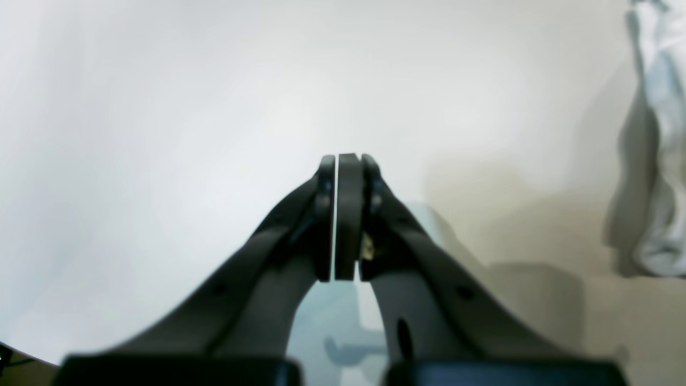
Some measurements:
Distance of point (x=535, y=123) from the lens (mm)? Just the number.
174

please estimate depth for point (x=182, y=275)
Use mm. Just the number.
210

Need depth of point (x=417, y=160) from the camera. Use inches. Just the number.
7.3

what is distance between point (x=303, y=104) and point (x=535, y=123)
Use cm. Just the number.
14.6

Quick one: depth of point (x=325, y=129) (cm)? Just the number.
19.5

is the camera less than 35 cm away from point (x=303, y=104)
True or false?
True

